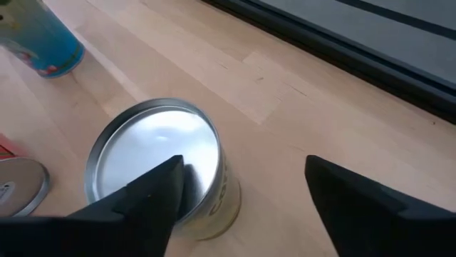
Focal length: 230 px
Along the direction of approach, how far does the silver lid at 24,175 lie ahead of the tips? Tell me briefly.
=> The silver lid at 24,175 is 72 millimetres ahead.
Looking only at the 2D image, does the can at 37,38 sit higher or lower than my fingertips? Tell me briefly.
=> The can at 37,38 is higher in the 2D image.
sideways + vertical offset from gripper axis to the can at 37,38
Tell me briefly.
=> Move 221 millimetres left and 59 millimetres up.
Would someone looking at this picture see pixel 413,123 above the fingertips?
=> Yes.
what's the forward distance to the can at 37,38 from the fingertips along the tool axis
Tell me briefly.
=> 172 millimetres along the approach axis.
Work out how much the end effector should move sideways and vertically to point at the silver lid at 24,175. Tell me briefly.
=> Translate 185 millimetres left and 51 millimetres down.
